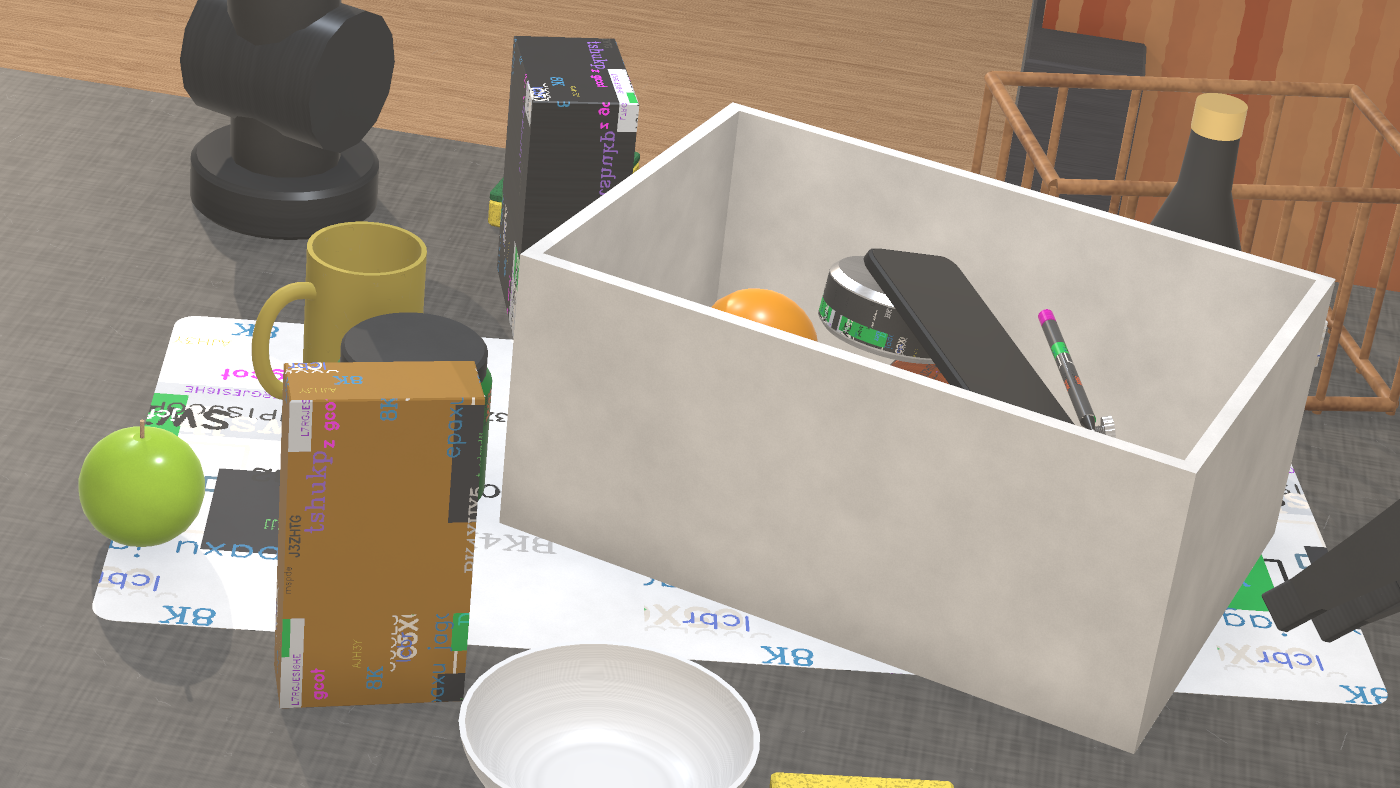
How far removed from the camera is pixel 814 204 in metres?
1.67

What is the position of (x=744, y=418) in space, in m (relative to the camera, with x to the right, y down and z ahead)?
(0.023, 0.013, 1.447)

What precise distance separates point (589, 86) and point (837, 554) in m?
0.39

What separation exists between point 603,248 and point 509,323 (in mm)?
229

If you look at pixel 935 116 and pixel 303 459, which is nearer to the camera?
pixel 303 459

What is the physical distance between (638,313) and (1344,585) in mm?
474

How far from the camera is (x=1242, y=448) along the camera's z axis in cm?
143.7

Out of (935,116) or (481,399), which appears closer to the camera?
(481,399)

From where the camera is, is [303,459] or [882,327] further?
[882,327]

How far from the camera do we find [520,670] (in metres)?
1.37

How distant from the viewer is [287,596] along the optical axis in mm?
1347

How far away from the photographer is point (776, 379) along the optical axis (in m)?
1.43

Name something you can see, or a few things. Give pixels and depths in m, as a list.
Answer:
- pen (1067,369): 1.508 m
- phone (959,329): 1.503 m

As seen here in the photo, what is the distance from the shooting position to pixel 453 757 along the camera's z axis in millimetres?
1361

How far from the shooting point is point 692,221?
1.65 m

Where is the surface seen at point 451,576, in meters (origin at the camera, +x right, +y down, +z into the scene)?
(-0.123, 0.090, 1.361)

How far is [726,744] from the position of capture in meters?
1.36

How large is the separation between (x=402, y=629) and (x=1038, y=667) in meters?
0.33
